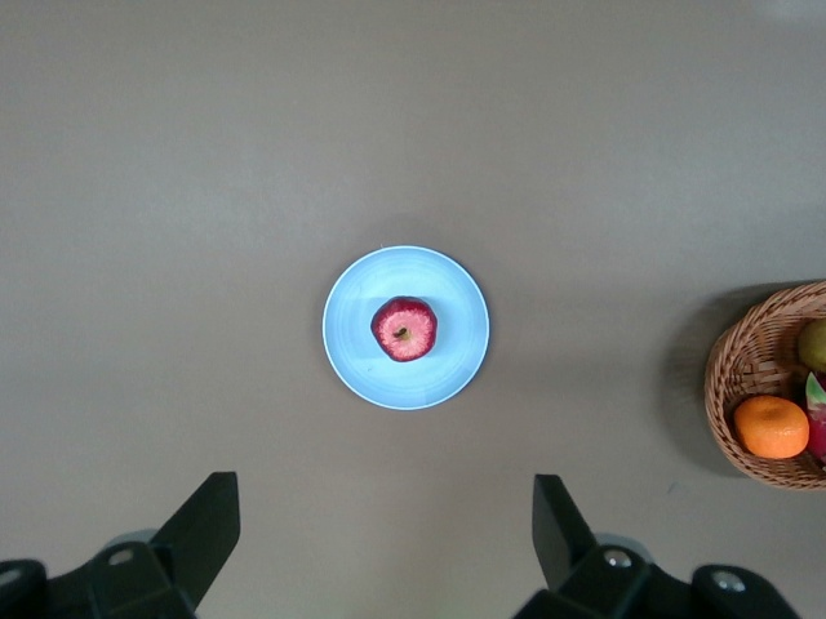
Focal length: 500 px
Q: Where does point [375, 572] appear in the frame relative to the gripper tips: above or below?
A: Below
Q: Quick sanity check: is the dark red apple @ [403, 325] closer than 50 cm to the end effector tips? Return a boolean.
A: True
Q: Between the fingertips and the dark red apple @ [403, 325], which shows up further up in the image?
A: The dark red apple @ [403, 325]
